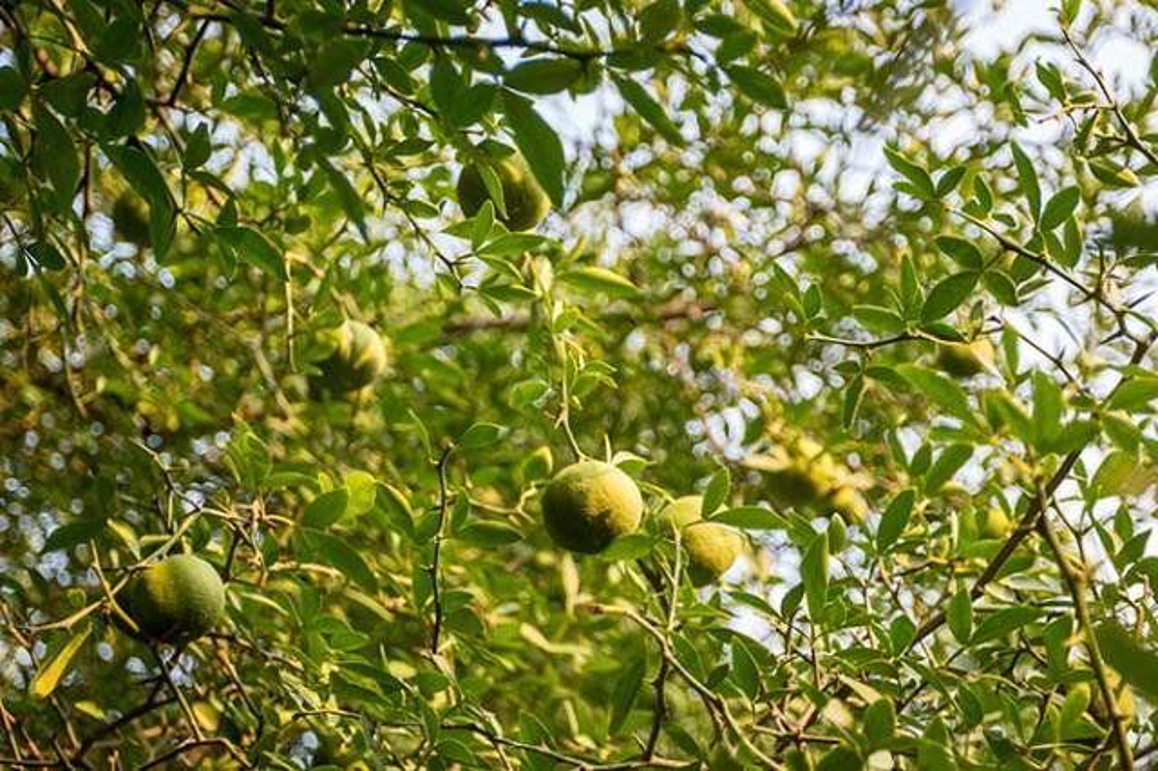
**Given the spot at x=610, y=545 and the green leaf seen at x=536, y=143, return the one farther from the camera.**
The spot at x=610, y=545

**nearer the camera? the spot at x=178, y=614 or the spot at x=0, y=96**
The spot at x=0, y=96

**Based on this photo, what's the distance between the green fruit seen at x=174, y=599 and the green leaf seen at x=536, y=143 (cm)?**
29.8 centimeters

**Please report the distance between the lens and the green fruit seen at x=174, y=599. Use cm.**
83.0 centimeters

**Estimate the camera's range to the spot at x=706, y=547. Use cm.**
87.1 centimeters

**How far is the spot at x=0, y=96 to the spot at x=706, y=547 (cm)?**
35.5 centimeters

